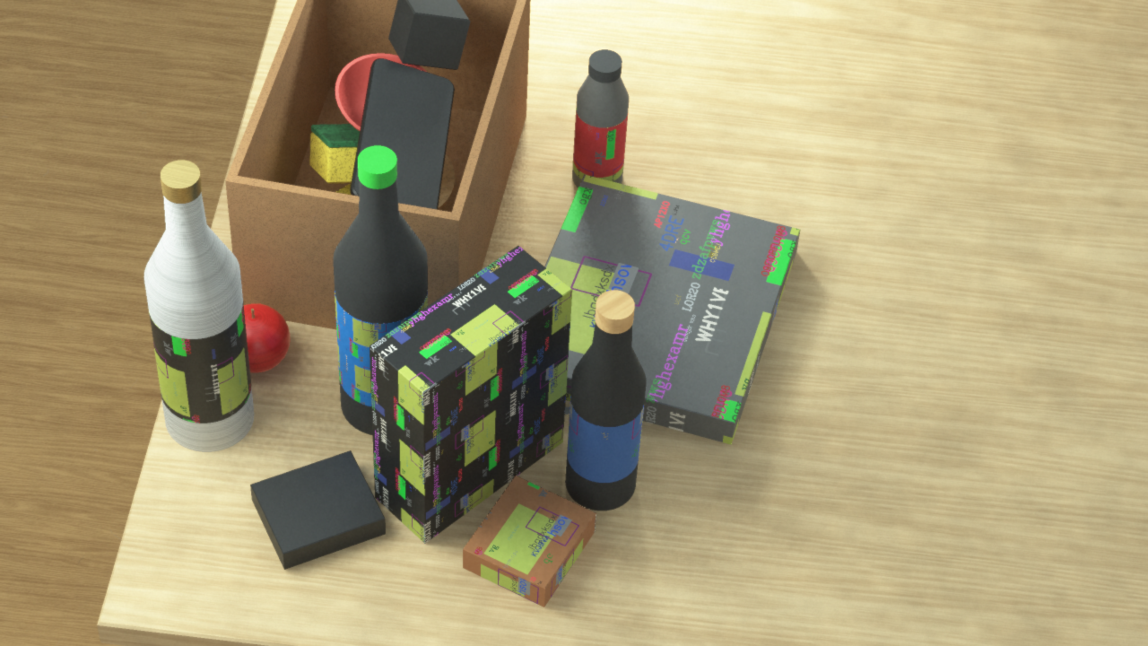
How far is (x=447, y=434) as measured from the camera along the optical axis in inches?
74.85

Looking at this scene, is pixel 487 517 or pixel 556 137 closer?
pixel 487 517

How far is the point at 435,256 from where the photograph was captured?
2.03 meters

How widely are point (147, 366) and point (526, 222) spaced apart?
2.995 feet

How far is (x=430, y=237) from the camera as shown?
6.609 ft

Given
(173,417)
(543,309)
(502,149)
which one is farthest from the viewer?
(502,149)

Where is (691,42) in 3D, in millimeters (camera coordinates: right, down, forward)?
(116, -278, 2389)

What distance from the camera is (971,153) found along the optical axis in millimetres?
2305

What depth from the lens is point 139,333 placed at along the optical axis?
3.02 metres

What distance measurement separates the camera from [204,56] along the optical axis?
3342mm

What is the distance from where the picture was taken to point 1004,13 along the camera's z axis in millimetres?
2435

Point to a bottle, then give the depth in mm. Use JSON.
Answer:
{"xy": [601, 120], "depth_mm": 2175}

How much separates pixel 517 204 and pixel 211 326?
414 mm

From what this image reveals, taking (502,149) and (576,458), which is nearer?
(576,458)

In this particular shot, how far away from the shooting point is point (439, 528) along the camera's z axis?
6.525ft

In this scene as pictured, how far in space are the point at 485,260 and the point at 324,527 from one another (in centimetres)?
34.1

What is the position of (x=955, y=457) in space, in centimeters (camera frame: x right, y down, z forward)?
(32.8, 11.5, 206.9)

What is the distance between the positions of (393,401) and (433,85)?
0.37 metres
